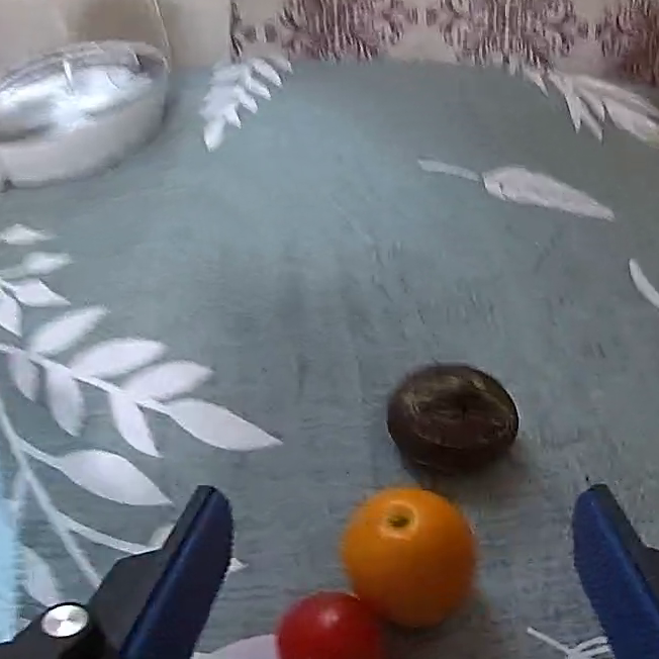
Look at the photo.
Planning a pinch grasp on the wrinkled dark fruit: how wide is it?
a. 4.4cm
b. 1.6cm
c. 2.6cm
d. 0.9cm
a.
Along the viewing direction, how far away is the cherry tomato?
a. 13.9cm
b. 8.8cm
a.
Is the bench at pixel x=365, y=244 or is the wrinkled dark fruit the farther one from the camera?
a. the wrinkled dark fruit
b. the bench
b.
